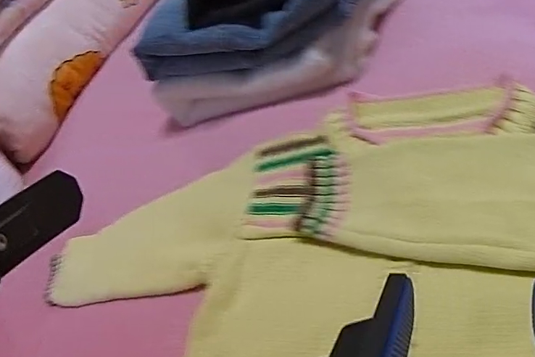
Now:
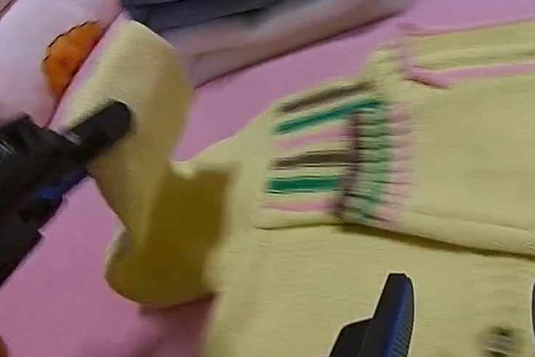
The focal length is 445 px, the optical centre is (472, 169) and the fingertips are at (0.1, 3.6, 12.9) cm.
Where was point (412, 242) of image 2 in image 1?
[344, 250]
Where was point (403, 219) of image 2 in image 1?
[340, 234]
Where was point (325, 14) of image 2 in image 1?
[296, 78]
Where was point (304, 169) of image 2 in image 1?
[275, 198]
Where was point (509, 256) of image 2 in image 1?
[405, 261]
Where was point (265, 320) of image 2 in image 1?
[242, 302]
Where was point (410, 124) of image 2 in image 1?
[350, 169]
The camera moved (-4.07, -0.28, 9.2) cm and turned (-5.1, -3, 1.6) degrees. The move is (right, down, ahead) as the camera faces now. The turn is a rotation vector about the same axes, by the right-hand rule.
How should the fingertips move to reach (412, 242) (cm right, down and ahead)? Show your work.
Match in image 1: (344, 250)
Lens distortion: too large to triangulate
Estimated depth ~ 19.7 cm
Right of the camera = (x - centre x) * depth / focal length = (412 - 472) * 19.7 / 445 = -2.7 cm
Down from the camera = (y - centre y) * depth / focal length = (242 - 169) * 19.7 / 445 = 3.2 cm
Offset = (right, down, depth) - fingertips = (-2.7, 3.2, 19.7) - (0.1, 3.6, 12.9) = (-2.8, -0.4, 6.8) cm
Between the fingers? no
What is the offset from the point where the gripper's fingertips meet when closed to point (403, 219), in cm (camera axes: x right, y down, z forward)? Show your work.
Match in image 1: (340, 234)
Lens distortion: too large to triangulate
Estimated depth ~ 19.9 cm
Right of the camera = (x - centre x) * depth / focal length = (403 - 472) * 19.9 / 445 = -3.1 cm
Down from the camera = (y - centre y) * depth / focal length = (219 - 169) * 19.9 / 445 = 2.2 cm
Offset = (right, down, depth) - fingertips = (-3.1, 2.2, 19.9) - (0.1, 3.6, 12.9) = (-3.2, -1.4, 7.0) cm
Between the fingers? no
